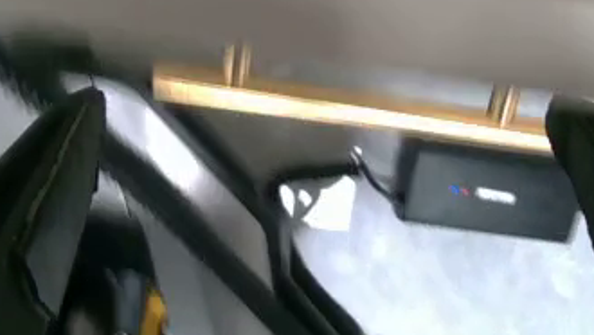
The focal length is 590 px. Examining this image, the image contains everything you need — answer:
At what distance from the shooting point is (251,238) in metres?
0.466

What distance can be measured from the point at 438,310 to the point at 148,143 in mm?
512

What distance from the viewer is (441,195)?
68.9 cm

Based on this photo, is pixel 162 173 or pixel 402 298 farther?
pixel 402 298

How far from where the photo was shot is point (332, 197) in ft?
2.343

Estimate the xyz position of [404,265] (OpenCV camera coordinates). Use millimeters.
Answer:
(134, 123, 759)

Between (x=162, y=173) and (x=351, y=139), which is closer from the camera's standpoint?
(x=162, y=173)

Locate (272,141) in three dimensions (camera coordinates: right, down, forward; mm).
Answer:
(-29, -31, 686)

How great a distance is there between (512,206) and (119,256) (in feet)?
1.493

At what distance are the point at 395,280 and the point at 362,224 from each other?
0.311 ft

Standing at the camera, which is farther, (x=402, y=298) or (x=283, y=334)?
(x=402, y=298)

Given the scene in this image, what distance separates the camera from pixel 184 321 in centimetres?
47.2

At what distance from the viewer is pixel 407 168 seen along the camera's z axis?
0.682 m

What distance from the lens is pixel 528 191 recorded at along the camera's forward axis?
687 mm

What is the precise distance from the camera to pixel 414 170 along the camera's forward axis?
0.676 metres

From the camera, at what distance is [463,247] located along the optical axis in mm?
750

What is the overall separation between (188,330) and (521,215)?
422 millimetres

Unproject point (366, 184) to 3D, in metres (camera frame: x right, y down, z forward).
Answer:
(0.081, 0.020, 0.711)

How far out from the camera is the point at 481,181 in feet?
2.231

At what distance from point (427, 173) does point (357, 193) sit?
0.088 metres

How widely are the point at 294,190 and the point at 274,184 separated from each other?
0.025m
